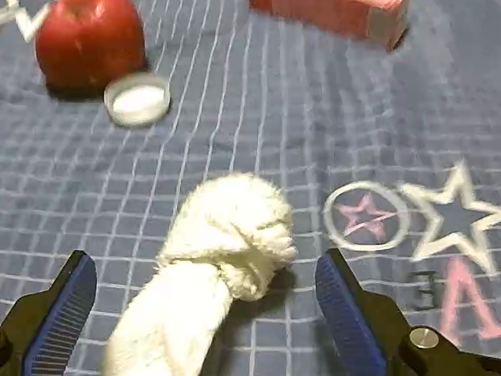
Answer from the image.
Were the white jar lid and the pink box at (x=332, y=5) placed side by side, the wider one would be the pink box.
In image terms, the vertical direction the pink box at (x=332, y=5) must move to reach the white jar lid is down.
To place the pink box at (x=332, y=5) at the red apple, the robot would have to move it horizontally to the left in the image.
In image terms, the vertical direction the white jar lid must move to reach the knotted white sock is down.
